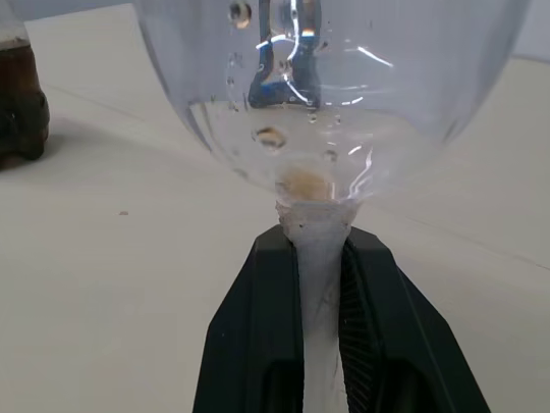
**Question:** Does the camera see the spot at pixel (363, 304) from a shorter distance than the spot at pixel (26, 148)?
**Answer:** yes

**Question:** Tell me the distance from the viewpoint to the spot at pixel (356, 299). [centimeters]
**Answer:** 7.0 cm

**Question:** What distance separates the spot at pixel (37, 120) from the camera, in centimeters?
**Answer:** 25.9 cm

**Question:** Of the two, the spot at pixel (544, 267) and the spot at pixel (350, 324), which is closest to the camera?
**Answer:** the spot at pixel (350, 324)

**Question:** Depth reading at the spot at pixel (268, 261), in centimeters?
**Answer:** 7.4 cm

